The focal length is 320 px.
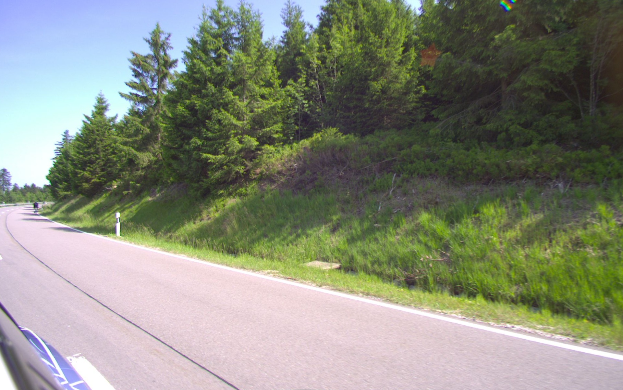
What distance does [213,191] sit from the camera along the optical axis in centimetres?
1486

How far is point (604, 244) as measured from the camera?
5734 mm

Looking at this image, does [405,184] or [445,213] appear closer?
[445,213]

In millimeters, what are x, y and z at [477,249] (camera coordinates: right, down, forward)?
(3536, 1117, 6706)

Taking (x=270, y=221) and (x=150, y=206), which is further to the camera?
(x=150, y=206)

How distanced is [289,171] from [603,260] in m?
10.2

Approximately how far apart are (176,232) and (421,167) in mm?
10663

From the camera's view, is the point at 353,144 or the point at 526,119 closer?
the point at 526,119

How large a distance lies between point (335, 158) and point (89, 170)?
3396 cm

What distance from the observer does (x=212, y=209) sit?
569 inches

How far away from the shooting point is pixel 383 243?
8147mm

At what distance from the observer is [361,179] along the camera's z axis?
10.7m

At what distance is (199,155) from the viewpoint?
1521 cm

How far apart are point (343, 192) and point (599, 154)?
6.44 meters

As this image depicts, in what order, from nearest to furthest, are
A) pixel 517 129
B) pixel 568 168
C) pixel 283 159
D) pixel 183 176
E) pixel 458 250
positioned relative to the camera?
pixel 458 250 < pixel 568 168 < pixel 517 129 < pixel 283 159 < pixel 183 176

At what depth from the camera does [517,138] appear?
1030 cm

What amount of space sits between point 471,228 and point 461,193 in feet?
5.15

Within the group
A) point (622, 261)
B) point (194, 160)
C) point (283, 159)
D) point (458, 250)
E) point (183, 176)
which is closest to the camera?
point (622, 261)

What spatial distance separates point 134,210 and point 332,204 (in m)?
16.3

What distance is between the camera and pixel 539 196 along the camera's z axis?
7088mm

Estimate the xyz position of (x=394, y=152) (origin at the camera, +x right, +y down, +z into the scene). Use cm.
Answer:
(291, -135, 1079)

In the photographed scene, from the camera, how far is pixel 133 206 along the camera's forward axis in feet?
74.1

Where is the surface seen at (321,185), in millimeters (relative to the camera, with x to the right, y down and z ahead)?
(540, -280, 11598)
